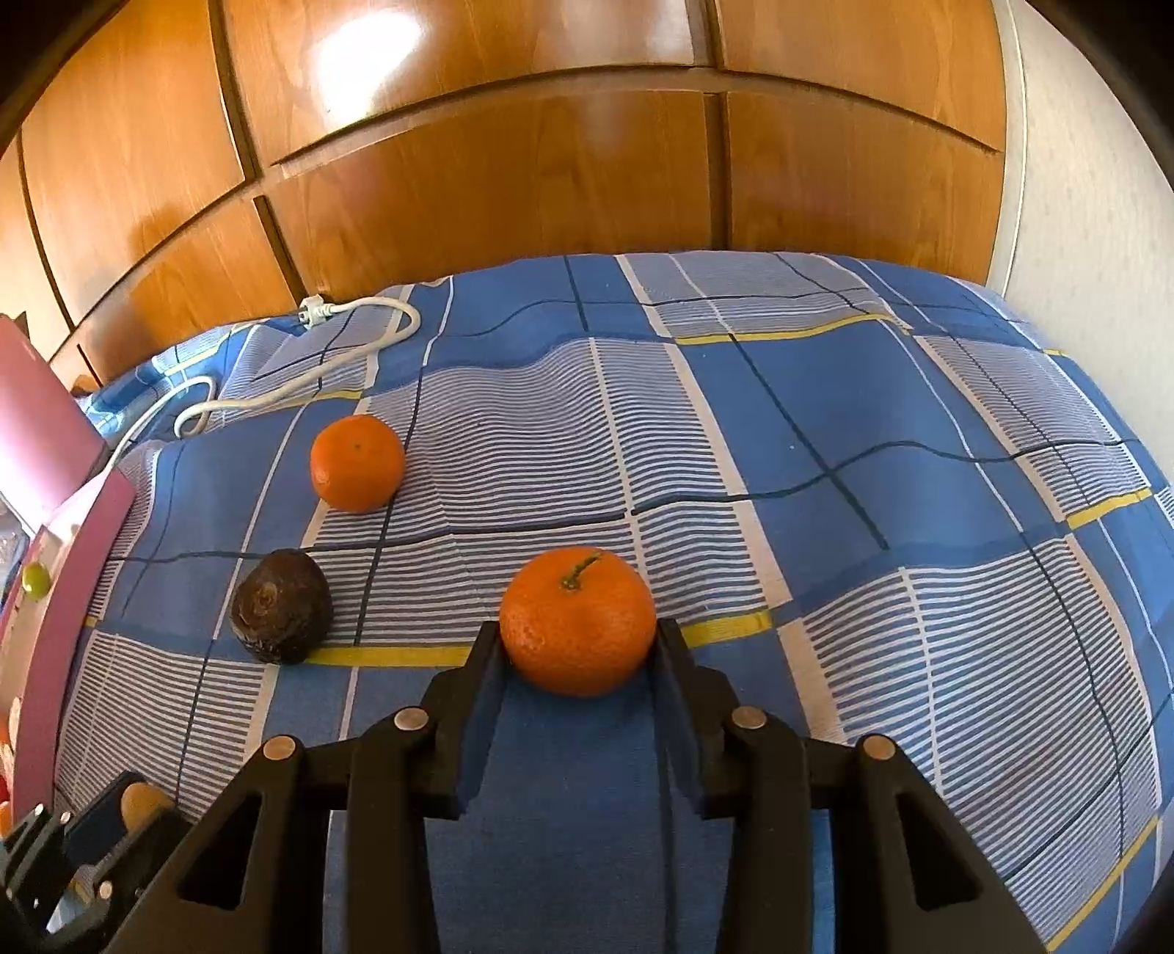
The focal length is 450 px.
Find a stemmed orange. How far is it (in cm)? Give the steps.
Position in the image: (577, 621)
Edge pixels: (519, 673), (634, 570)
Span in the image = √((634 - 519)² + (673 - 570)²) = 154 px
Actual span ≈ 3.6 cm
Depth = focal length · actual span / span in the image = 450 · 3.6 / 154 = 10.5 cm
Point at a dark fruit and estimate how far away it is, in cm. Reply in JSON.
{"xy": [280, 606], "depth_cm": 11.9}
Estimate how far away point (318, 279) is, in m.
0.32
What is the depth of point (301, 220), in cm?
27.1
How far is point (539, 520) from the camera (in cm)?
15.1
